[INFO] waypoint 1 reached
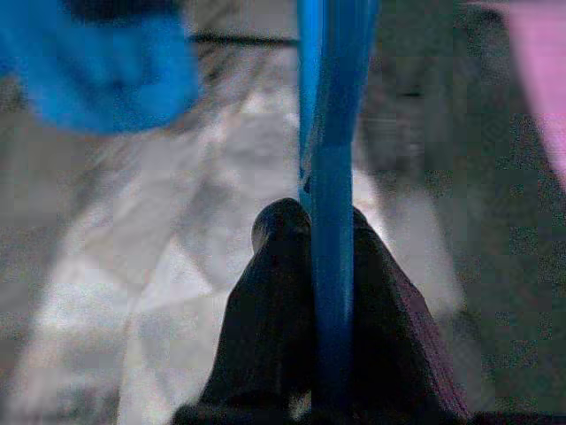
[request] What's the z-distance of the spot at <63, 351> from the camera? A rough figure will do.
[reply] 67 cm.
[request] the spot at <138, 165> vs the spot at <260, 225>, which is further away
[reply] The spot at <138, 165>.
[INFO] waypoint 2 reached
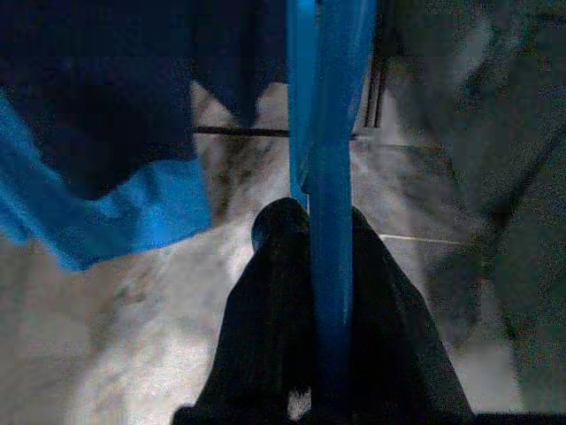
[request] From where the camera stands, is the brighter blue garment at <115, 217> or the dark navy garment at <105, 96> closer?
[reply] The dark navy garment.
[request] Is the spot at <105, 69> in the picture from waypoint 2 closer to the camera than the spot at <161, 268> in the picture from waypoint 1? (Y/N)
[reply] Y.
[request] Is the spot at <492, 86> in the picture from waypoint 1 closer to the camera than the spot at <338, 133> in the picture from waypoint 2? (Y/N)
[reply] N.
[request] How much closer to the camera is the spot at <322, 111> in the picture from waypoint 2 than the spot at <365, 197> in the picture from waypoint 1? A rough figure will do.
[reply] 78 cm.
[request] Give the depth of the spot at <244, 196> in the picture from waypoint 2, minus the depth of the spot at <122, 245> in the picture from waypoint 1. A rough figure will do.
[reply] 12 cm.
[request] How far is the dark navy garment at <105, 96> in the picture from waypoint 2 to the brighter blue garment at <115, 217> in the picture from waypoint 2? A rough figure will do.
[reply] 31 cm.
